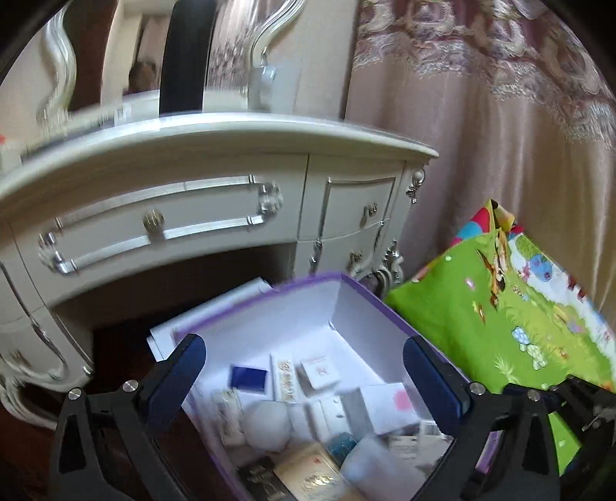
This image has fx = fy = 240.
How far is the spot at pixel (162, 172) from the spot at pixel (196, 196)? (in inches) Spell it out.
Two inches.
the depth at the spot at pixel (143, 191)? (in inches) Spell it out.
Nine inches.
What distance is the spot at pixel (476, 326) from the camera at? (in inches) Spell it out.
Ten inches.
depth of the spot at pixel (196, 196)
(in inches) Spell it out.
Eleven inches.
